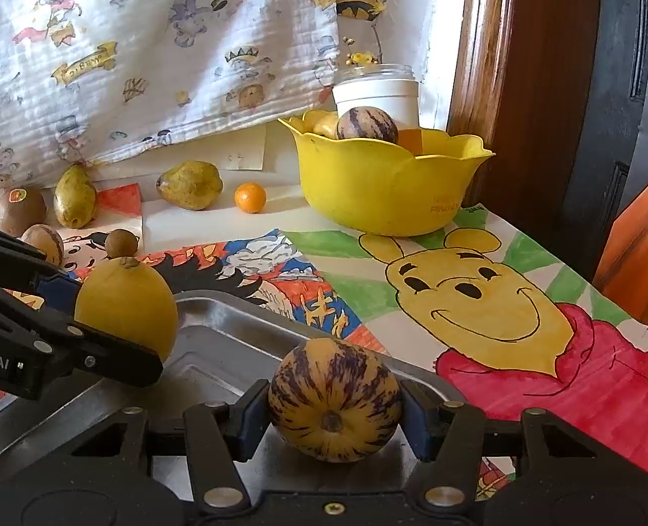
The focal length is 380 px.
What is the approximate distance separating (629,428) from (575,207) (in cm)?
45.5

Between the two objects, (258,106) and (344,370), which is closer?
(344,370)

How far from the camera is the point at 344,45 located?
39.4cm

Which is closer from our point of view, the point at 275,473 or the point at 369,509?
the point at 369,509

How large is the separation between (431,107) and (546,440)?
19.76 inches

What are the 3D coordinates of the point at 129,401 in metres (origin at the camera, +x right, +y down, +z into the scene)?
(-0.103, 0.070, 0.169)

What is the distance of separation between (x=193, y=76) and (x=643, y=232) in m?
0.623

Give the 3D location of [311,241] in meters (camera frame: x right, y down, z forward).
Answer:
(-0.011, -0.019, 0.345)

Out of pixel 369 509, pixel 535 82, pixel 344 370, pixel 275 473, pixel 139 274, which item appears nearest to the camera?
pixel 369 509

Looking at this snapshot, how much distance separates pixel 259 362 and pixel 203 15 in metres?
0.368

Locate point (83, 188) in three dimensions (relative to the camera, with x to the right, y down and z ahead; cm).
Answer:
(-25.3, -8.4, 33.7)

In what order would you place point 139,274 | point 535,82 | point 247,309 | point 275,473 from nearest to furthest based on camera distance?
1. point 275,473
2. point 139,274
3. point 247,309
4. point 535,82

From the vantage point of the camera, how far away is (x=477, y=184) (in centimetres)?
43.3

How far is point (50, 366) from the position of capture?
3.85 inches

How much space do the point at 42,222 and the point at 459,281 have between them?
437 mm

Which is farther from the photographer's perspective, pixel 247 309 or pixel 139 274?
pixel 247 309

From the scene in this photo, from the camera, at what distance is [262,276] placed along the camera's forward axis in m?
0.288

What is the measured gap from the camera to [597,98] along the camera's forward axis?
1.416 feet

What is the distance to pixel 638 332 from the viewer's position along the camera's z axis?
0.800 ft

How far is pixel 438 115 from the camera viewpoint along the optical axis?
478 millimetres

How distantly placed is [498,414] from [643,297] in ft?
1.482

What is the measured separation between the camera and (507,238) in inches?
14.91

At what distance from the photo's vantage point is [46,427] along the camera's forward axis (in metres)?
0.143
